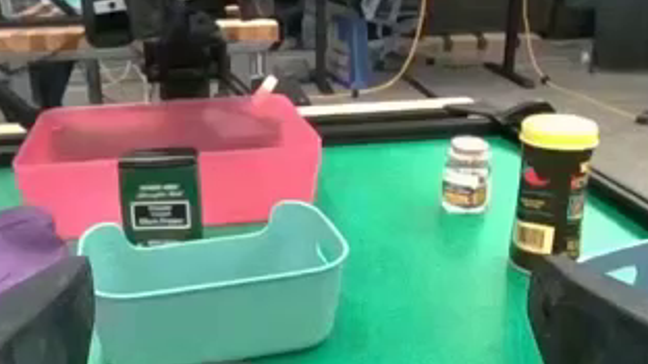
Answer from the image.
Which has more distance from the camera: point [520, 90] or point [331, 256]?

point [520, 90]

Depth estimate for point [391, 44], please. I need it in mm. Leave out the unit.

4033

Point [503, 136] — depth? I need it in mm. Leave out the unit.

813

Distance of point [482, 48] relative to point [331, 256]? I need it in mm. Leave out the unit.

4357

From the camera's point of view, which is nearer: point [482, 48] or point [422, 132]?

point [422, 132]

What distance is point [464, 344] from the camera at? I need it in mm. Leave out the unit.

417

